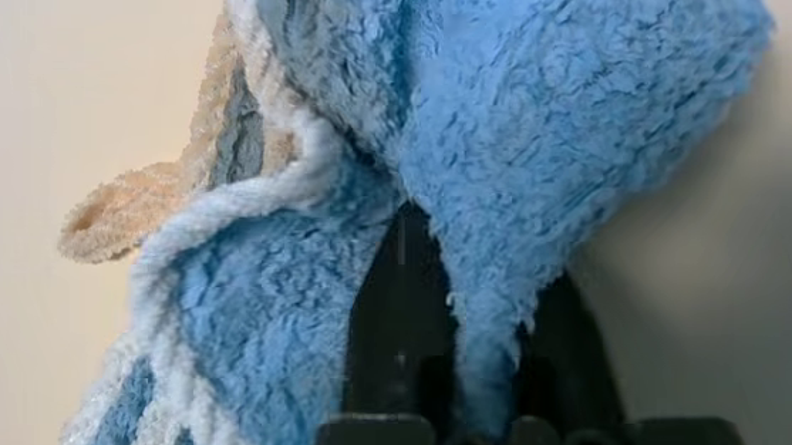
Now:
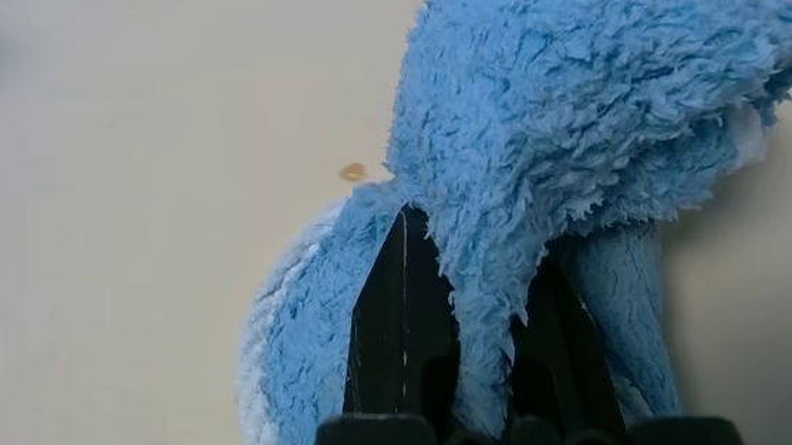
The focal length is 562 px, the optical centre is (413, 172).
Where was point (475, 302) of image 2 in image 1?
moved
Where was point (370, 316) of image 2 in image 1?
on the gripper
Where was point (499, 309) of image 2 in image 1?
moved
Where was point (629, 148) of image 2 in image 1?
moved
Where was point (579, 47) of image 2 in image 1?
moved
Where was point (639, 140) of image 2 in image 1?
moved
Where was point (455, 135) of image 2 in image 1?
moved
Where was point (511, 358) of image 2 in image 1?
on the gripper
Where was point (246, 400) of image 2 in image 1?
moved
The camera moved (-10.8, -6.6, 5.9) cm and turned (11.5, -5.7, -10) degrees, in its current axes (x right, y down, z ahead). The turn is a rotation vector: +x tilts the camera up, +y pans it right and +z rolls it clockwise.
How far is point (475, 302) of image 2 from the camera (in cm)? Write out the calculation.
Same point in image 1: it moved, so can't triangulate
Depth ≈ 8.2 cm
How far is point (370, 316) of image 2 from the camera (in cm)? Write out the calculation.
Same point in image 1: it moves with the camera, so can't triangulate
Depth ≈ 8.4 cm
